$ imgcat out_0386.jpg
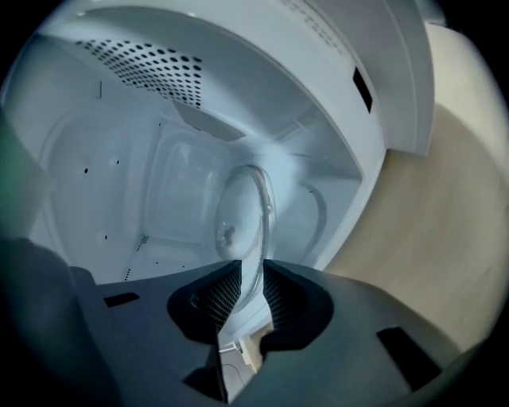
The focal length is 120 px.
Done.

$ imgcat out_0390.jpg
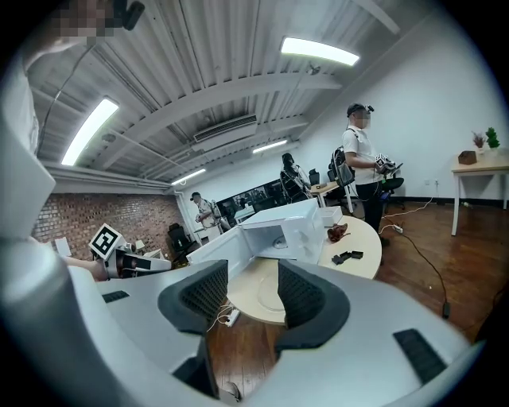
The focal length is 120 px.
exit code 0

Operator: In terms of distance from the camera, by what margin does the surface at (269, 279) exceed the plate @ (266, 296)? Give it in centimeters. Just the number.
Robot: 9.9
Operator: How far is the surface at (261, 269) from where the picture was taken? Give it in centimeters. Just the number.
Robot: 62.9
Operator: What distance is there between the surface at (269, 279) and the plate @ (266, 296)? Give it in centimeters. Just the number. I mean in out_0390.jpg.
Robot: 10.2
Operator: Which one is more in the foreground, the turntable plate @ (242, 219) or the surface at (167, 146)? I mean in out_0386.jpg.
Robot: turntable plate @ (242, 219)
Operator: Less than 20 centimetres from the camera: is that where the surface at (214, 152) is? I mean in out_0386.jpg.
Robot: no
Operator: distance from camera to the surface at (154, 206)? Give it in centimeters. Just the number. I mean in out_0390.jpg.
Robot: 332.2
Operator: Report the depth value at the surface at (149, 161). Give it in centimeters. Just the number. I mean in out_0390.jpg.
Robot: 244.4
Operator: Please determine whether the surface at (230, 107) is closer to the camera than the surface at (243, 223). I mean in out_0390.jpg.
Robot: no
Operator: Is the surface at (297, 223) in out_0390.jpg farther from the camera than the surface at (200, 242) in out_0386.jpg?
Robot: yes
